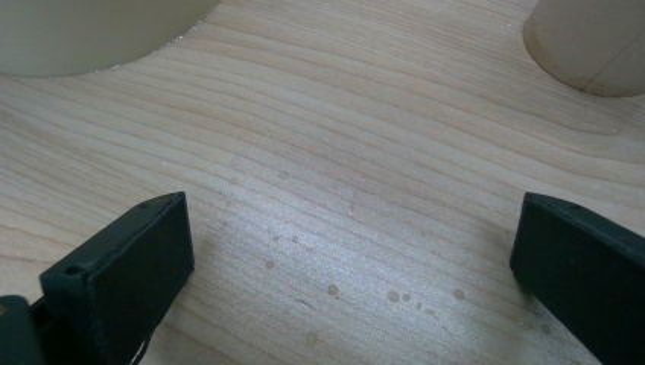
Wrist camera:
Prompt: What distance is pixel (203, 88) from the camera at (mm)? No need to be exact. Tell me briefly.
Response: Close to 126 mm.

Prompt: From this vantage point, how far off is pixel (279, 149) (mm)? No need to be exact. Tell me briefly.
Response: Maybe 114 mm.

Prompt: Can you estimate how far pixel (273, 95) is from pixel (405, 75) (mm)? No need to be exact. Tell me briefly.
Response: ~52 mm

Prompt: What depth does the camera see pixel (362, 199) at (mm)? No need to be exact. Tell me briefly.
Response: 106 mm, roughly.

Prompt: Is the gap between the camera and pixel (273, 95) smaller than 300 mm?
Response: yes

